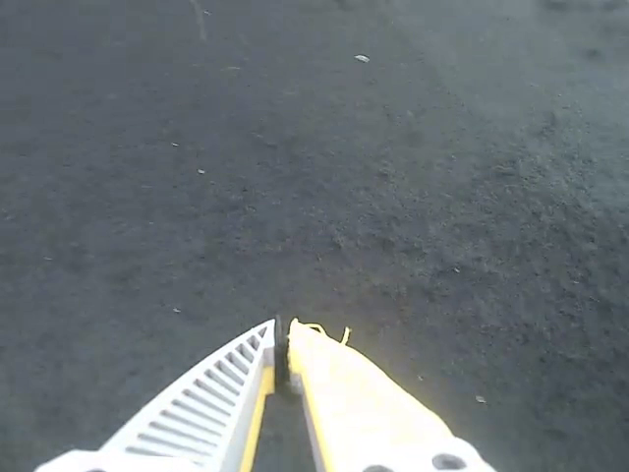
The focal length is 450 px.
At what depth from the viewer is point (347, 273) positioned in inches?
7.51

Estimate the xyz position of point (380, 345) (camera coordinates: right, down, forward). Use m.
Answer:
(0.031, 0.045, 0.177)

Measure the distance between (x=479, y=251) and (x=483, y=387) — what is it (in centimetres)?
6.1

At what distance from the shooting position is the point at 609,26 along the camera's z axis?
0.316 m

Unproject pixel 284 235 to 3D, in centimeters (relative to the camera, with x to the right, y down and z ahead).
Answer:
(-0.8, 0.2, 19.6)

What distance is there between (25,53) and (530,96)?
278 mm

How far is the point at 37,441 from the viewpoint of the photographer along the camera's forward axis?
0.479ft

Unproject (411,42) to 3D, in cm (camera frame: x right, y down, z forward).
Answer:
(6.6, -11.5, 27.3)

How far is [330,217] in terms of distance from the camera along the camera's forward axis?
0.669ft

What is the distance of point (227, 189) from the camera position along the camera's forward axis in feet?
0.671

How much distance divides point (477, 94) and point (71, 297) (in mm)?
231

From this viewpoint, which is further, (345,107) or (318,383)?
(345,107)

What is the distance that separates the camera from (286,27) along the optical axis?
0.267 metres

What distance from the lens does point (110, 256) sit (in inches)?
7.15

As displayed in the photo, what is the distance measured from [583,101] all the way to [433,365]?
19.7 cm

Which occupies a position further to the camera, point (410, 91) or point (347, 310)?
point (410, 91)

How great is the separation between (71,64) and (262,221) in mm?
134

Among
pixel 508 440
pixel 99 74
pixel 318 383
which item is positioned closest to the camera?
pixel 318 383

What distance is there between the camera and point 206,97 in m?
0.230

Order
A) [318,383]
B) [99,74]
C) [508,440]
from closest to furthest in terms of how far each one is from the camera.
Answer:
[318,383], [508,440], [99,74]

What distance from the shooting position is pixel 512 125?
248 millimetres

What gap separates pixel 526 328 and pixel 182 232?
0.494 feet

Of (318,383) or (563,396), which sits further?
(563,396)
